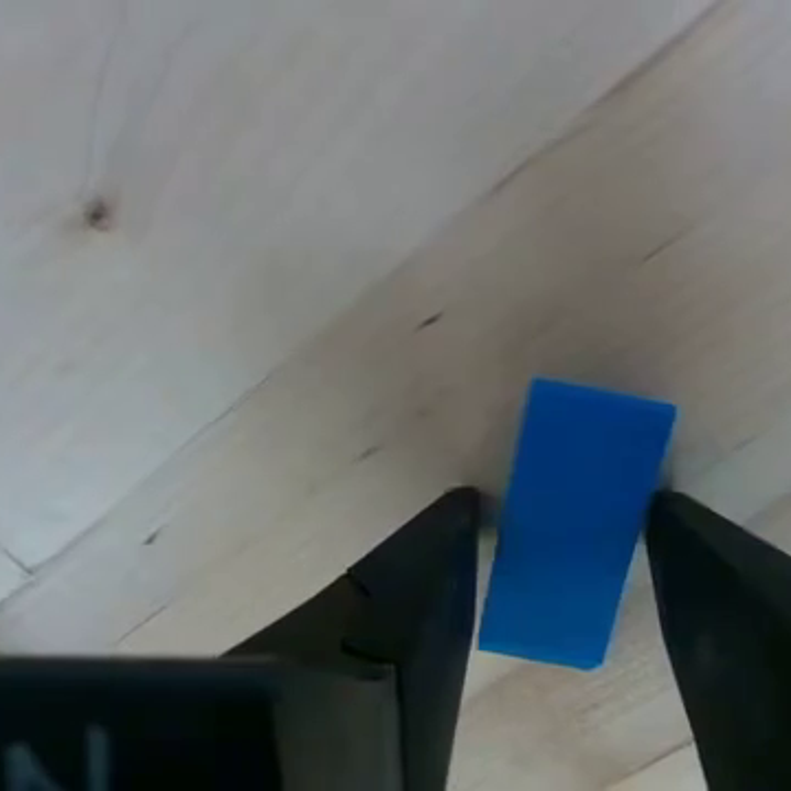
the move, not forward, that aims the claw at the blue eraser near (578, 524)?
Right: 0.000 m, up: 0.007 m.
